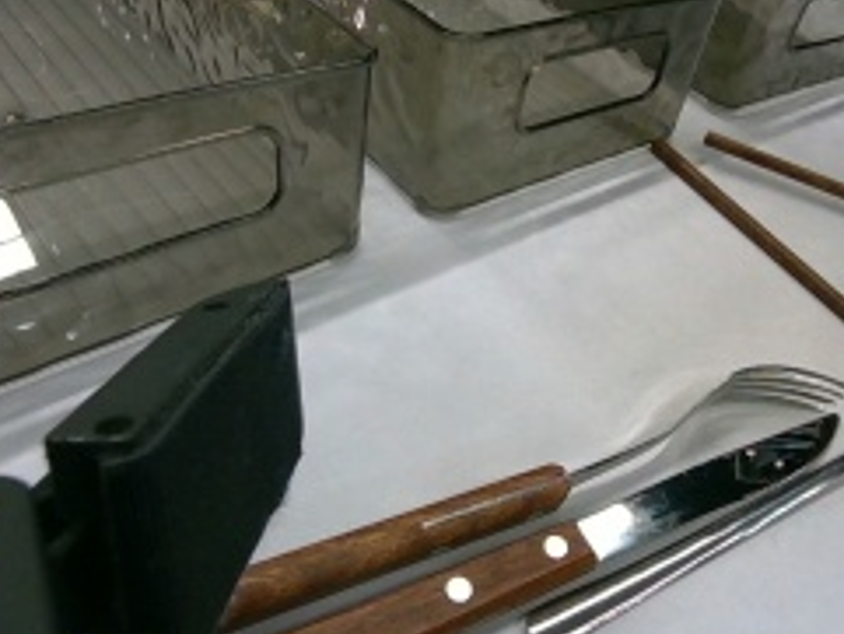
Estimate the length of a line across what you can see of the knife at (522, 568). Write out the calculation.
Actual span ≈ 1.4 cm
Endpoints: (512, 543), (534, 598)
Span in pixels = √((534 - 512)² + (598 - 543)²) = 59 px
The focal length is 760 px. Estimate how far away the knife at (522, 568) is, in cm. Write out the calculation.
Depth = focal length × actual span / span in pixels = 760 × 1.4 / 59 = 18.0 cm
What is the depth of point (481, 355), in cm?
24.7
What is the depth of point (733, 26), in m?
0.39
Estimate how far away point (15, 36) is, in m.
0.34
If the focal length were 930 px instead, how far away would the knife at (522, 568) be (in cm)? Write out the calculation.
Depth = focal length × actual span / span in pixels = 930 × 1.4 / 59 = 22.1 cm
